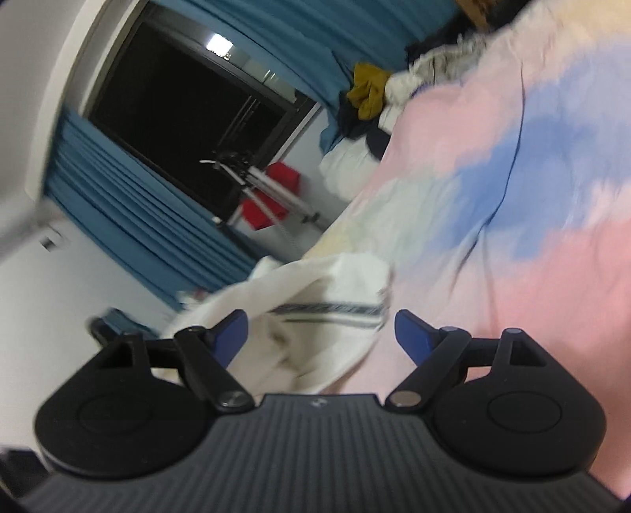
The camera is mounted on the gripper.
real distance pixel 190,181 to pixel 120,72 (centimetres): 112
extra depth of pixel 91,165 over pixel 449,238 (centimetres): 137
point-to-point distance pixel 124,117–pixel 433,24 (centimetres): 226
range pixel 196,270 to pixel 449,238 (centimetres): 205
